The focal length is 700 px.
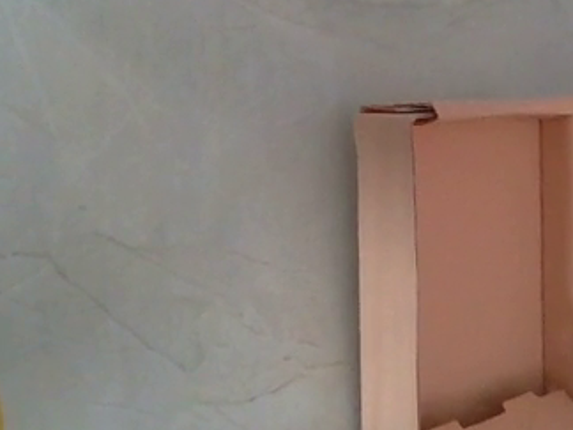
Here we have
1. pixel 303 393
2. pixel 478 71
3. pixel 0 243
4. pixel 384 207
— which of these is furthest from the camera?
pixel 478 71

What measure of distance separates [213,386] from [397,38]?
152 mm

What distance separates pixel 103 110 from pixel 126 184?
25 millimetres

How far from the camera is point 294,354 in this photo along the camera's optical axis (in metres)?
0.262

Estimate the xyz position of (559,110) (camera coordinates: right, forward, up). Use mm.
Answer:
(106, 259, 40)

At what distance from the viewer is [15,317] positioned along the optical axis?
0.219 m

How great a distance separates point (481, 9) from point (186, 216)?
164mm

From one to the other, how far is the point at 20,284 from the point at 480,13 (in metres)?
0.217

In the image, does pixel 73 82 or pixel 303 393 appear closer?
pixel 73 82

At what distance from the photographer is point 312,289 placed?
0.869ft

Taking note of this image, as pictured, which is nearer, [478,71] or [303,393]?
[303,393]

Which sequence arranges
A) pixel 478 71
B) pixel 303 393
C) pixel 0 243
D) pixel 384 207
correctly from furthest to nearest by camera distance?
pixel 478 71 > pixel 303 393 > pixel 384 207 > pixel 0 243

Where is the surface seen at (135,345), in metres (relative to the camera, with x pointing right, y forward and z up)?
(-0.049, 0.236, -0.042)

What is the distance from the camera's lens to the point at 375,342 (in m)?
0.250

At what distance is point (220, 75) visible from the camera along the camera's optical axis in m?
0.246

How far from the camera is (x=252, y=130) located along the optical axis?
252 mm

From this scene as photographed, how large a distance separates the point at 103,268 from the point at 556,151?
19.7 cm

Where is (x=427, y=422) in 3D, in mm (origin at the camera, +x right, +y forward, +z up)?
(57, 287, -83)

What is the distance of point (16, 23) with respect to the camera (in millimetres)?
216

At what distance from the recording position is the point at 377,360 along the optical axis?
9.82 inches

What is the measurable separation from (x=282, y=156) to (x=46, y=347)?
0.329 feet

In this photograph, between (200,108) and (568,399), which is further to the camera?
(568,399)

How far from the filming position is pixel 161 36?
0.775 ft
